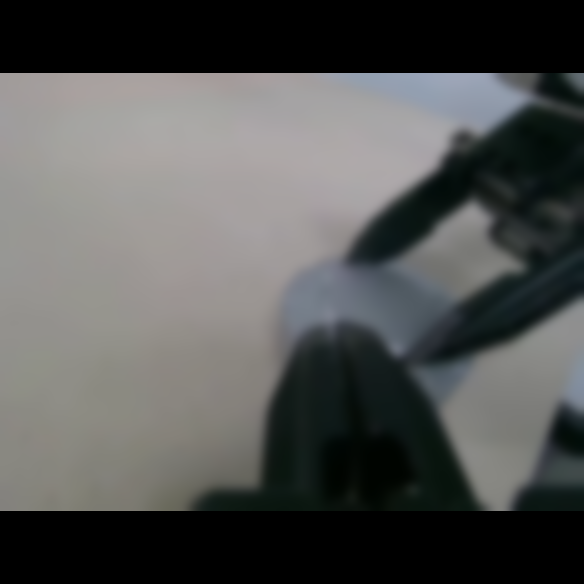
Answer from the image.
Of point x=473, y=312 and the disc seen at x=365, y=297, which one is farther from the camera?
the disc seen at x=365, y=297
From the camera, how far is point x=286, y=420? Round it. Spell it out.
six centimetres
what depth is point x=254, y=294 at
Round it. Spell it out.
twenty centimetres
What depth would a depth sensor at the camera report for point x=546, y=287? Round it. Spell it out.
twelve centimetres
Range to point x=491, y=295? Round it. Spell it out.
thirteen centimetres
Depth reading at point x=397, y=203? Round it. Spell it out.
eighteen centimetres
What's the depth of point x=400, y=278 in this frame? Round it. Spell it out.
nineteen centimetres
